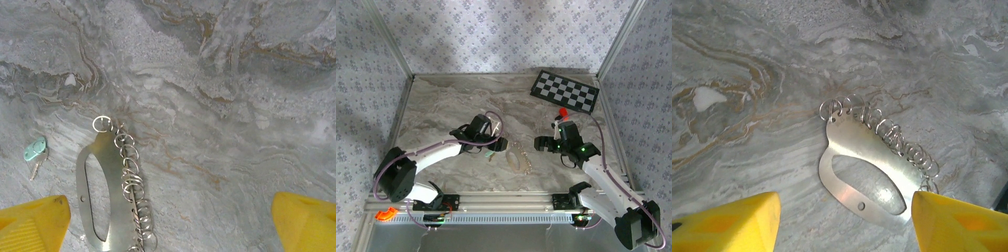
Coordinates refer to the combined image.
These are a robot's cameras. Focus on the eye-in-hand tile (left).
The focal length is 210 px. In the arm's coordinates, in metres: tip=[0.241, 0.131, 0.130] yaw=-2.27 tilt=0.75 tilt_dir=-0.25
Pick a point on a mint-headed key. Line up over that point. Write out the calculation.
Mint-headed key: at (34, 149)
Going straight down, the gripper lands at: (215, 186)
Error right in the image ≈ -0.253 m
Error up in the image ≈ 0.050 m
Image right, in the arm's axes = (cos(yaw), sin(yaw)) = (cos(-2.27), sin(-2.27)) = (-0.644, -0.765)
Image up, in the arm's axes = (-sin(yaw), cos(yaw)) = (0.765, -0.644)
Move = error right × image right + error up × image up = -0.253 × (-0.644, -0.765) + 0.050 × (0.765, -0.644) = (0.201, 0.161) m
Target = tip + move = (0.241, 0.131) + (0.201, 0.161) = (0.442, 0.292) m
Length of the move = √(0.201² + 0.161²) = 0.258 m
Already lined up (within 0.02 m)? 0.258 ≥ 0.02, so no
